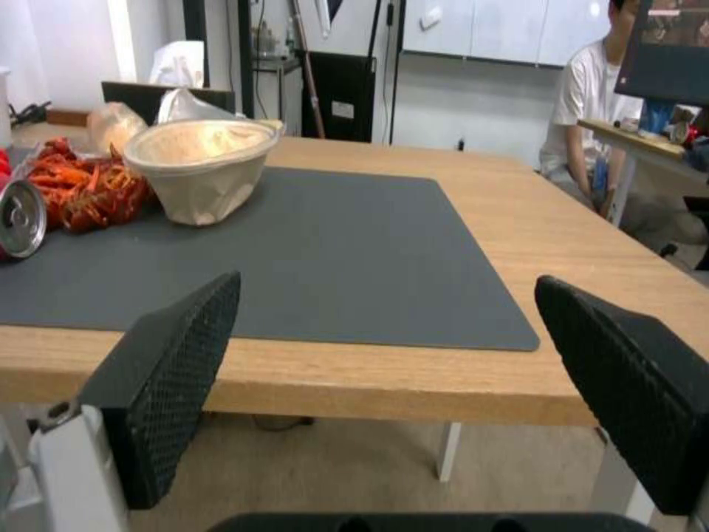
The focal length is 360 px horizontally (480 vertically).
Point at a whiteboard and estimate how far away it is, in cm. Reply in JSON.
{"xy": [508, 26], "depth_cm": 239.9}
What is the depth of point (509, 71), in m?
2.82
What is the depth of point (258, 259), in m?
0.36
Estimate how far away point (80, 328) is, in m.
0.26
